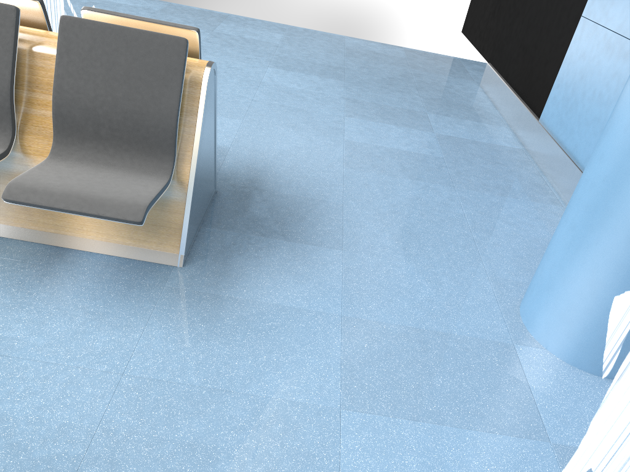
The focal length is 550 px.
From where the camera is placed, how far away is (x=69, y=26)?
2.09 m

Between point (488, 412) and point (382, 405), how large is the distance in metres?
0.40

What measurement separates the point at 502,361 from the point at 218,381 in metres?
1.14

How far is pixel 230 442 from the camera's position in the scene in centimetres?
167

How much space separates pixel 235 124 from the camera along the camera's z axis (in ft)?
12.5

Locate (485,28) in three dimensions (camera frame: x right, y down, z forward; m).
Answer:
(2.32, -2.84, 7.45)

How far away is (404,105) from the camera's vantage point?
16.0 feet

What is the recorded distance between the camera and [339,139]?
3.92 meters

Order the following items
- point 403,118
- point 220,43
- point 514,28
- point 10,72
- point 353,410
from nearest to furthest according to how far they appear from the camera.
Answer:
point 353,410, point 10,72, point 403,118, point 220,43, point 514,28

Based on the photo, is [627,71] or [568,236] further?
[627,71]

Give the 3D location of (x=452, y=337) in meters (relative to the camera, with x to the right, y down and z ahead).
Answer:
(0.57, 0.42, 2.27)

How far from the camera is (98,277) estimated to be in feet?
7.24

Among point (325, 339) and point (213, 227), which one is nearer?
point (325, 339)

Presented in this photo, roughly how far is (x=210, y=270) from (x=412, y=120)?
2.76m

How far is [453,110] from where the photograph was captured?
4.99 meters

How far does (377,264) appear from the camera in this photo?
264 centimetres

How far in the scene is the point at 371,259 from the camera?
2669 millimetres

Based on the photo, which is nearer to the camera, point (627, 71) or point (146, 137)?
point (146, 137)

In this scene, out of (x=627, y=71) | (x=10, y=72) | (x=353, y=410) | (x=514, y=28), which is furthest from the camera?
(x=514, y=28)

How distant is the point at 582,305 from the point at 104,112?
79.9 inches

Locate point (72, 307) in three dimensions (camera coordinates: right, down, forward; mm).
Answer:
(-906, 268, 2037)

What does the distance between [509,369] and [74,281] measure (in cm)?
176

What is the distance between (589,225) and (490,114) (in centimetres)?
327
